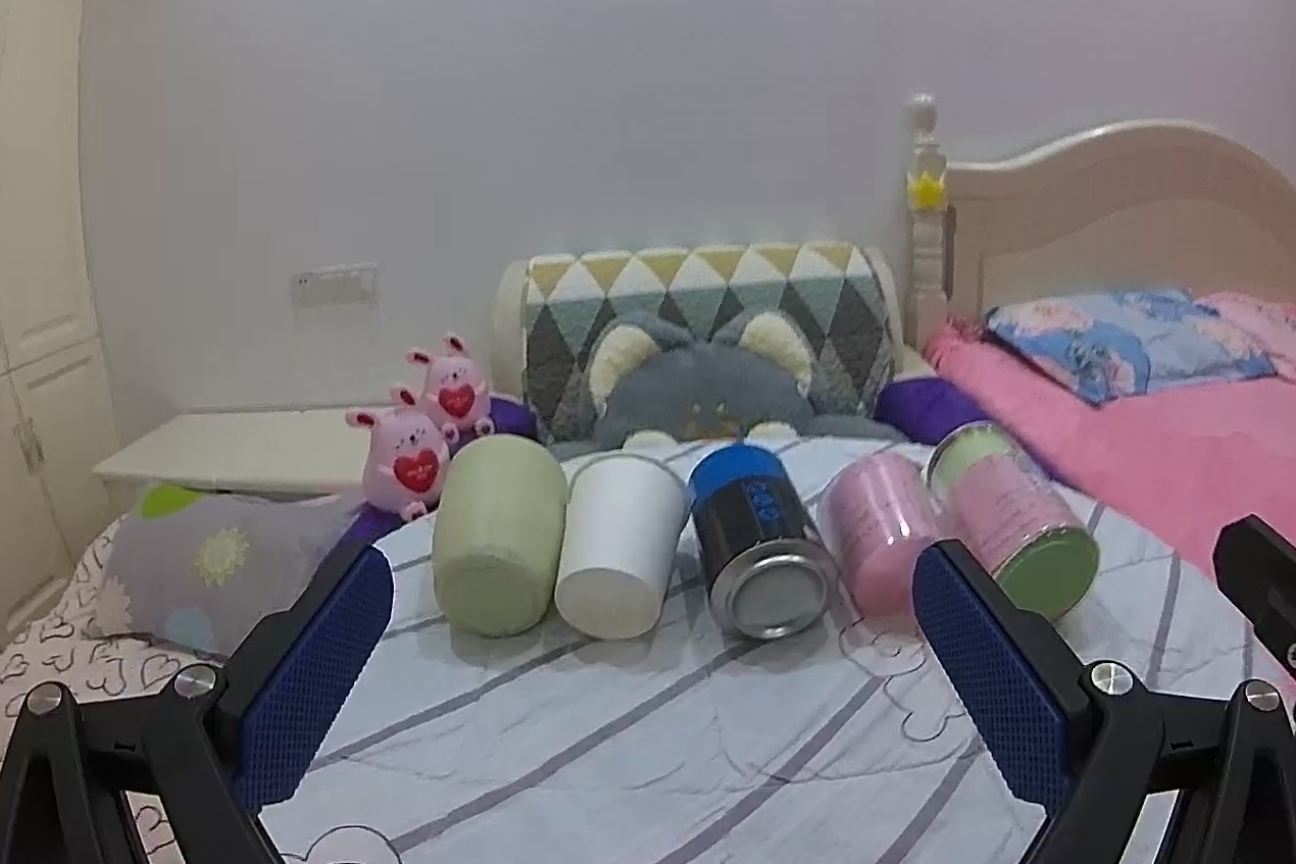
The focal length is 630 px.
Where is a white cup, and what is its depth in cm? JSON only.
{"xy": [619, 546], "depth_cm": 29.4}
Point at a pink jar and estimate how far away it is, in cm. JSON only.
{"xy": [1015, 520], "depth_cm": 26.1}
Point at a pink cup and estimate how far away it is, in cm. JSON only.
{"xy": [878, 546], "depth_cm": 28.1}
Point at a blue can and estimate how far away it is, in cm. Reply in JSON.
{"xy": [757, 548], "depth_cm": 27.6}
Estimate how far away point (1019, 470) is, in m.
0.294
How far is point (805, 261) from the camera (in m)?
1.133
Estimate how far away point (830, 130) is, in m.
1.158
